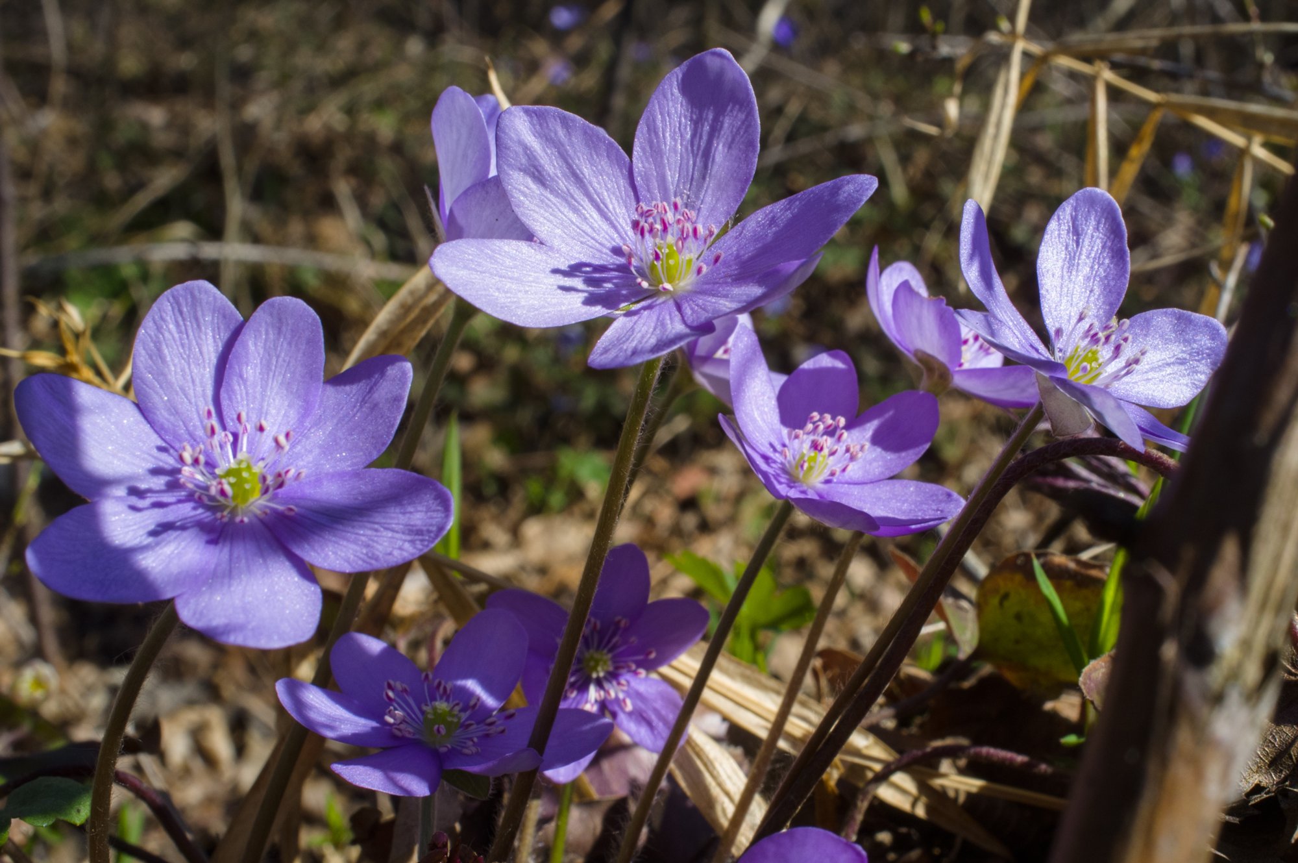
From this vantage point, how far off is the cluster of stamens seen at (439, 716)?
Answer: 0.093 m
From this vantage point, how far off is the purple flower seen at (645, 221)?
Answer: 0.097 m
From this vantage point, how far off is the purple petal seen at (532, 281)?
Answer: 0.089 m
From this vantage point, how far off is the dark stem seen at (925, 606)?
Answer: 0.083 m
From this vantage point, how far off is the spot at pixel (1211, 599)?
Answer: 0.057 m
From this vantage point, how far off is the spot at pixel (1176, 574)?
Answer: 0.058 m
